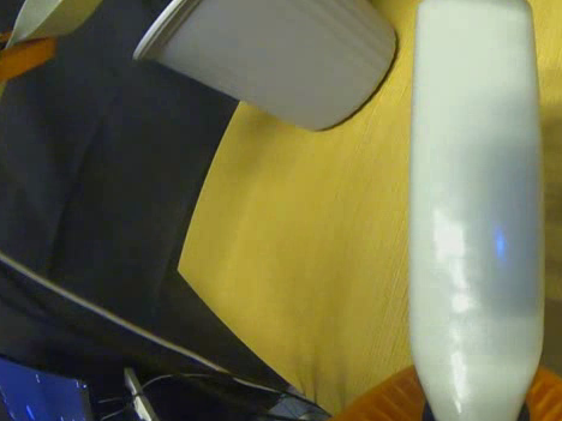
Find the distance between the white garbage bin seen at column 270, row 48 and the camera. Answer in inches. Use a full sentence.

From where the picture was taken, the white garbage bin seen at column 270, row 48 is about 13.4 inches away.

